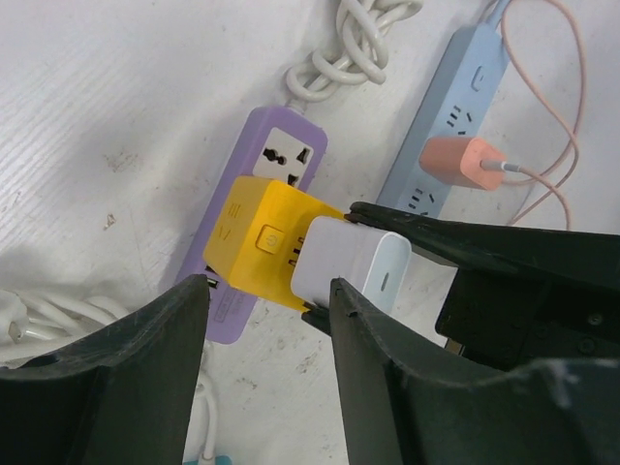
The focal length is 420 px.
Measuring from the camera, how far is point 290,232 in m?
0.21

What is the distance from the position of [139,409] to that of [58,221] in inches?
8.30

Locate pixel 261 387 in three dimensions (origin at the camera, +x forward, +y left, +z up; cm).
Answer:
(33.5, 4.0, -12.5)

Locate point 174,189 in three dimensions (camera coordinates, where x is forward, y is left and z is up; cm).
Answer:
(27.3, 9.0, 2.9)

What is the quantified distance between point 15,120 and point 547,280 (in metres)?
0.28

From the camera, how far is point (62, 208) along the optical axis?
245 millimetres

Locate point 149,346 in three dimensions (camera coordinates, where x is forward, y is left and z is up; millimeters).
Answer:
(83, 33, -23)

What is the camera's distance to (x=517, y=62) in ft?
1.16

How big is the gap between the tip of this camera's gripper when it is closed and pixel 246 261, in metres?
0.06

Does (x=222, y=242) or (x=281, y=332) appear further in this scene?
(x=281, y=332)

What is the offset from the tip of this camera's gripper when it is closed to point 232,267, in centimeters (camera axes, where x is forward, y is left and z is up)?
(5.7, 2.3, 0.1)

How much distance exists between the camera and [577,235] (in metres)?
0.17

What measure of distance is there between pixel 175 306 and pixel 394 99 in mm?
280

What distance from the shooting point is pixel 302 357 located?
0.35 metres

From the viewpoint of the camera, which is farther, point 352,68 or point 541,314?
point 352,68

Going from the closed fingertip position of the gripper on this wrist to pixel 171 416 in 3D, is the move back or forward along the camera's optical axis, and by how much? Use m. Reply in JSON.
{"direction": "back", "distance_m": 0.049}

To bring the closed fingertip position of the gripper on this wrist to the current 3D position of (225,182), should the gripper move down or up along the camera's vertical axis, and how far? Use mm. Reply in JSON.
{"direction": "up", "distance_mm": 52}

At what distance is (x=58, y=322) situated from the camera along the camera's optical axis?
23.2 cm

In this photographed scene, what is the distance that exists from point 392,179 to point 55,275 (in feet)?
0.82

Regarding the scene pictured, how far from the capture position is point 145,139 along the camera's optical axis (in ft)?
0.85

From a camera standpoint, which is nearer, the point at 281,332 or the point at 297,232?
the point at 297,232

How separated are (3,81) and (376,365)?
0.837ft

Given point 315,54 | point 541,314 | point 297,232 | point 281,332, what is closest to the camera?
point 541,314

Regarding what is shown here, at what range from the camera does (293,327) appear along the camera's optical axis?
0.34 meters

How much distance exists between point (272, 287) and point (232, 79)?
0.478 ft

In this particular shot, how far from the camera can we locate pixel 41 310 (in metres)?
0.23

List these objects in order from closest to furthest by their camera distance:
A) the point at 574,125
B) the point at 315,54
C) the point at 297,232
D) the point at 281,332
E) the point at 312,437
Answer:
the point at 297,232 < the point at 315,54 < the point at 281,332 < the point at 312,437 < the point at 574,125
